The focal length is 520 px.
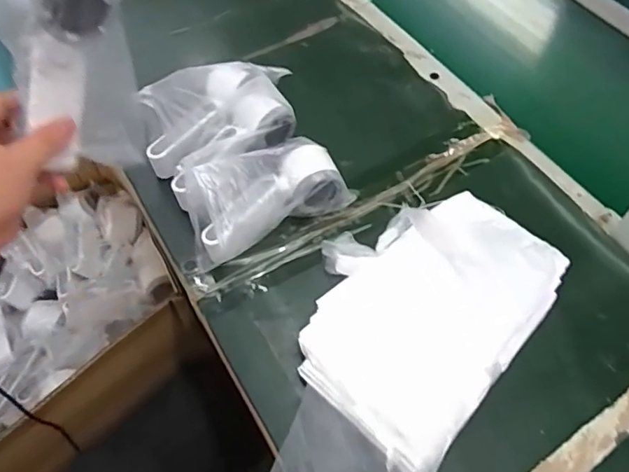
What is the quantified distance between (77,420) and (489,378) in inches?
19.13

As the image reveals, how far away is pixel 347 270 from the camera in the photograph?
486 millimetres

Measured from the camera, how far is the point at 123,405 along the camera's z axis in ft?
2.287

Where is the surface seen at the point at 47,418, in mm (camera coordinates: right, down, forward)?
(-285, 195, 584)

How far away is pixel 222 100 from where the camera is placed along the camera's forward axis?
23.84 inches

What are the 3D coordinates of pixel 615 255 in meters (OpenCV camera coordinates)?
(0.320, 0.021, 0.537)

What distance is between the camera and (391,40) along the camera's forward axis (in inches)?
29.79

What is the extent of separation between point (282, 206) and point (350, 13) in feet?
1.276

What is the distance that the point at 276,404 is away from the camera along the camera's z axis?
46.8 cm

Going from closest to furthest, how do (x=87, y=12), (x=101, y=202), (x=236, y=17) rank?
(x=87, y=12) < (x=236, y=17) < (x=101, y=202)

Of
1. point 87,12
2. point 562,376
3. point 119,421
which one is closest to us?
point 87,12

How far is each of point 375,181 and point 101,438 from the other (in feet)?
1.536

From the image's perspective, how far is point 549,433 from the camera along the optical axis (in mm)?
452

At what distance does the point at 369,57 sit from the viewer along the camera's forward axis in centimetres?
71.9

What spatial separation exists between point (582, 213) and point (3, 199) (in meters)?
0.556

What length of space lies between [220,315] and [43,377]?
382 mm

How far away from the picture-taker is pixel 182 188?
1.819 feet

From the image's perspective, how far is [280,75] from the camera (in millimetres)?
627

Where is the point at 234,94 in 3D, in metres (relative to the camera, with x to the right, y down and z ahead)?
(-0.092, -0.164, 0.605)

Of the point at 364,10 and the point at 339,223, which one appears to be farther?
the point at 364,10

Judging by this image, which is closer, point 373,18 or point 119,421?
point 119,421
